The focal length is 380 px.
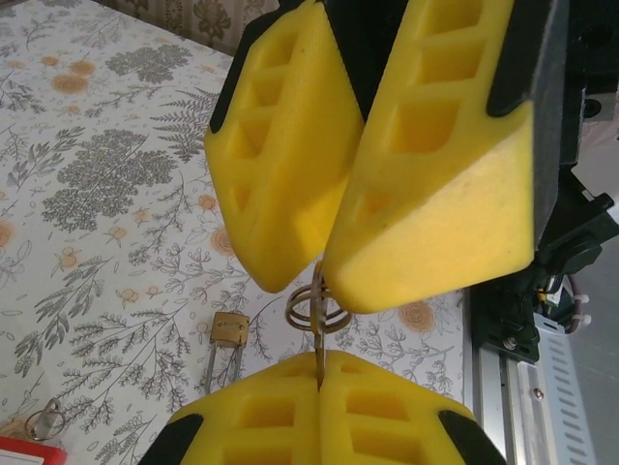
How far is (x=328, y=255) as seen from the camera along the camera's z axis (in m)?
0.06

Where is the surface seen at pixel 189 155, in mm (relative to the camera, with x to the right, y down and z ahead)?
(-146, -91, 442)

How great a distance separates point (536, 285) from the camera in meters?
0.39

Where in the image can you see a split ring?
(314,312)

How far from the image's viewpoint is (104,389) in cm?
26.9

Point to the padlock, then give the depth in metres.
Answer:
(229,330), 0.309 metres

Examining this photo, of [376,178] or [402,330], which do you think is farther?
[402,330]

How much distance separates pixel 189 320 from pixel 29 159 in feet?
0.80

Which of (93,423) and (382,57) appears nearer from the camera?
(382,57)

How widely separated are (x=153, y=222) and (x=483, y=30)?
36.2cm

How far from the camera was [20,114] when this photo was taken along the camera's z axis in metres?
0.41

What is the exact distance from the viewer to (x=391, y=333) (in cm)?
36.1

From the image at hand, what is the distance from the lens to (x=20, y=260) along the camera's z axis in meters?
0.31

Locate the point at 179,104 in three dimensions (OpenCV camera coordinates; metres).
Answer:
(-0.177, -0.171, 0.498)

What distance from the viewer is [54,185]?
14.45 inches

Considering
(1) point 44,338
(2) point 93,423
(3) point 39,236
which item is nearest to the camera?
(2) point 93,423

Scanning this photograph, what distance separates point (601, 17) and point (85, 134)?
469 mm

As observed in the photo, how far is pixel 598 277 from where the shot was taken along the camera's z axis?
0.51m

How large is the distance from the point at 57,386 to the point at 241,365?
129mm
